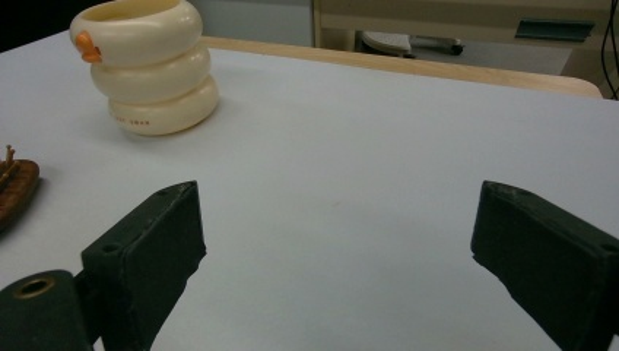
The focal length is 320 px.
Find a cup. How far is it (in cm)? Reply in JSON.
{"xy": [142, 62], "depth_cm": 24.4}
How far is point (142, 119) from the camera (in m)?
0.271
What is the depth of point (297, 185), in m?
0.235
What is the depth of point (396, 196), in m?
0.220
